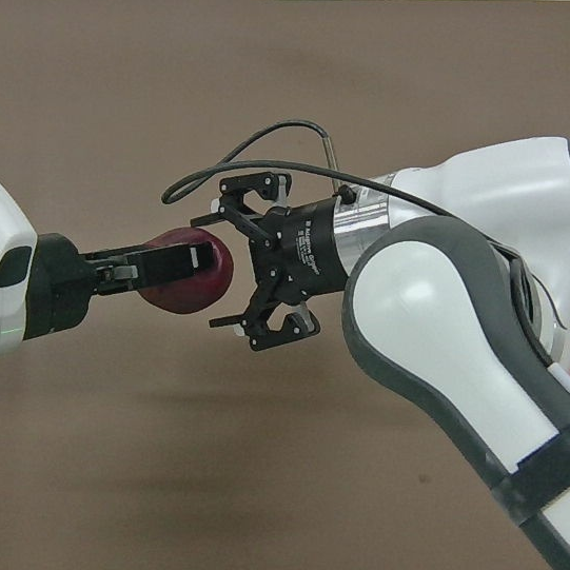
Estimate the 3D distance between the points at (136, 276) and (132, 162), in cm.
39.5
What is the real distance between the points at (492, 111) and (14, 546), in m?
0.778
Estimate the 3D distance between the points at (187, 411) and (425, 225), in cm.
52.8
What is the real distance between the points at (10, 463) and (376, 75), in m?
0.648
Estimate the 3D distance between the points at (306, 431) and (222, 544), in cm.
16.0
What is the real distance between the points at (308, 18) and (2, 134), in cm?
41.1
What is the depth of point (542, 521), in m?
0.342
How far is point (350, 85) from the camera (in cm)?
91.2
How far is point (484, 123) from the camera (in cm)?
91.4
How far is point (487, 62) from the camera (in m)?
0.924
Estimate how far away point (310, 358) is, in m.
0.867
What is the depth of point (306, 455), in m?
0.852
